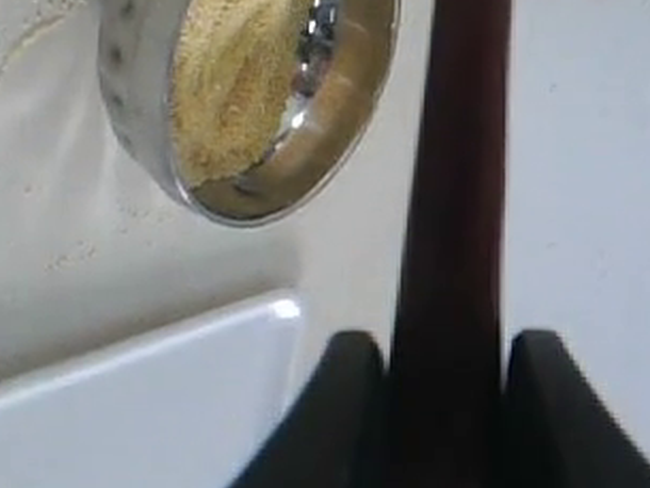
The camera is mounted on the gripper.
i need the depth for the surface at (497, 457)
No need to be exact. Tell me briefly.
Along the camera's viewing axis, the surface at (497, 457) is 4 in out.
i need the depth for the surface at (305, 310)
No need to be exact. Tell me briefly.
Along the camera's viewing axis, the surface at (305, 310) is 24 in out.
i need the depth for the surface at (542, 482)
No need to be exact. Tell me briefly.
Along the camera's viewing axis, the surface at (542, 482) is 4 in out.
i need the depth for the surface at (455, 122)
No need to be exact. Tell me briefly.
Along the camera's viewing axis, the surface at (455, 122) is 4 in out.
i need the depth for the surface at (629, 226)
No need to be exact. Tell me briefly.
Along the camera's viewing axis, the surface at (629, 226) is 24 in out.
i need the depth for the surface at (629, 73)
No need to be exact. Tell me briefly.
Along the camera's viewing axis, the surface at (629, 73) is 23 in out.
